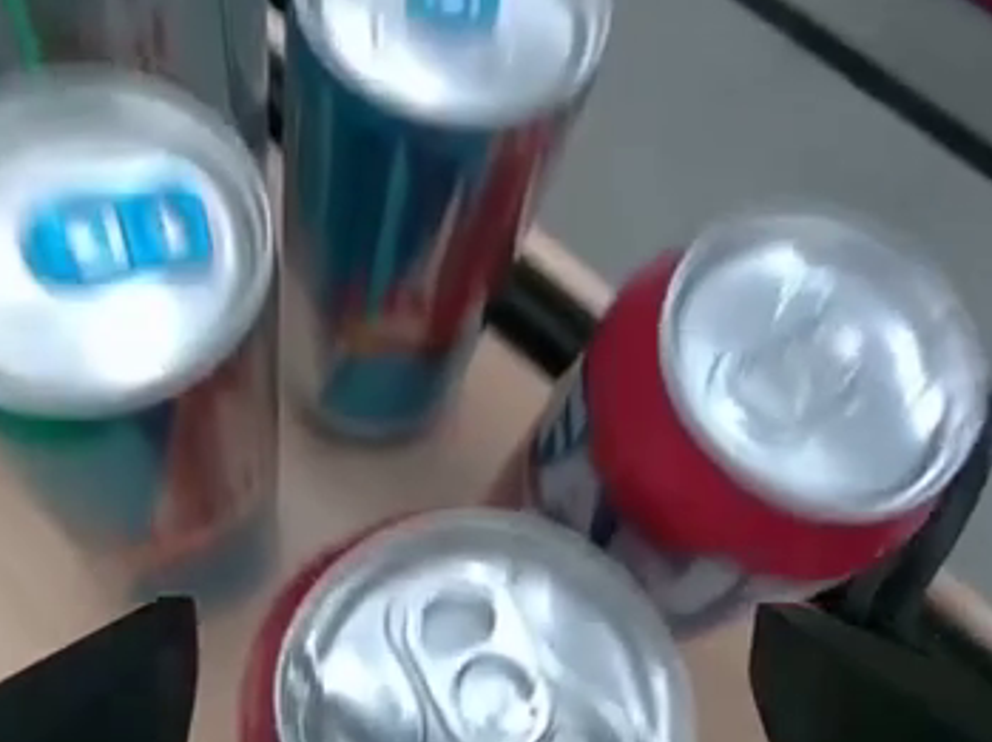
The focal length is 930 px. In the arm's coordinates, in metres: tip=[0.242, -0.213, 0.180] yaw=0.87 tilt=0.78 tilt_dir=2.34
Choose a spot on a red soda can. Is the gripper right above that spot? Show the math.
Red soda can: pixel (467, 720)
Going straight down, the gripper lands at: (486, 641)
Gap right in the image ≈ -0.002 m
Gap up in the image ≈ -0.010 m
Image right, in the arm's axes = (cos(yaw), sin(yaw)) = (cos(0.87), sin(0.87)) = (0.645, 0.764)
Image up, in the arm's axes = (-sin(yaw), cos(yaw)) = (-0.764, 0.645)
Move = gap right * image right + gap up * image up = -0.002 * (0.645, 0.764) + (-0.010) * (-0.764, 0.645) = (0.006, -0.008) m
Target = tip + move = (0.242, -0.213) + (0.006, -0.008) = (0.248, -0.221) m
Length of the move = sqrt(0.006^2 + (-0.008)^2) = 0.010 m
Lined up (within 0.02 m)? 0.010 < 0.02, so yes
